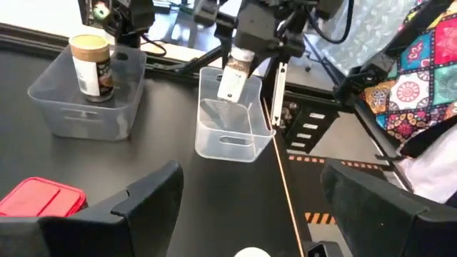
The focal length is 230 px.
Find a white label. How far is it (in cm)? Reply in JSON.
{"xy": [84, 67], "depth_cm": 39.6}
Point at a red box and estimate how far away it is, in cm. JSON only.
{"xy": [41, 197], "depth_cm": 22.6}
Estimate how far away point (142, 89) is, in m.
0.487
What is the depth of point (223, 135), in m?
0.380
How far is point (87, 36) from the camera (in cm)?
39.7
